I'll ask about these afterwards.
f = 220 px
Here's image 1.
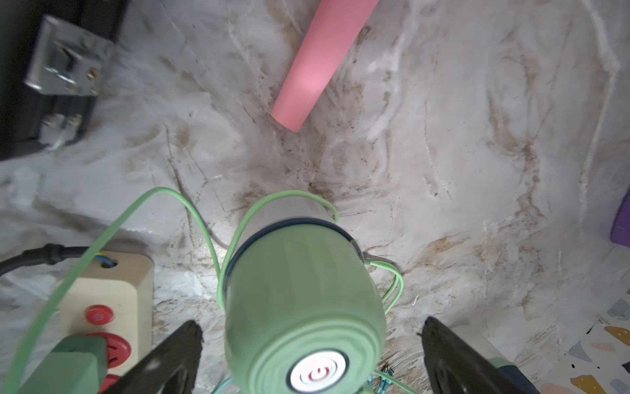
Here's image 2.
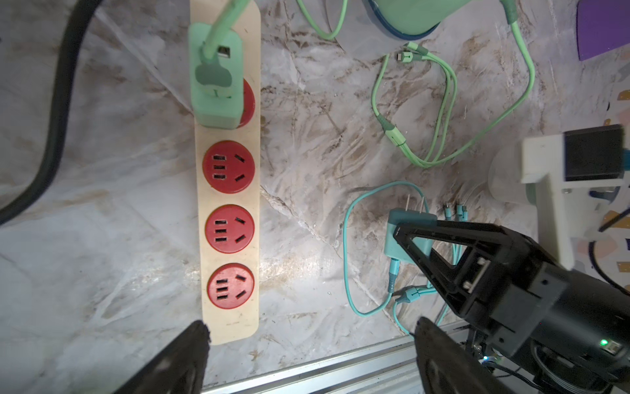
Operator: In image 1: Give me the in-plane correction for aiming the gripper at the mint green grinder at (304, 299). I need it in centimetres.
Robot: left by 0.3, then up by 1.5
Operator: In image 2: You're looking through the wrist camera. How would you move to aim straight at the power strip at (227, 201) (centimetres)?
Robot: left by 6.4, then up by 1.4
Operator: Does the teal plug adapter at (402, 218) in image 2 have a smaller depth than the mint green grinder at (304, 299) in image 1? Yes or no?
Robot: no
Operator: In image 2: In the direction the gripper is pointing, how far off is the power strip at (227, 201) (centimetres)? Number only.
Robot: 8.9
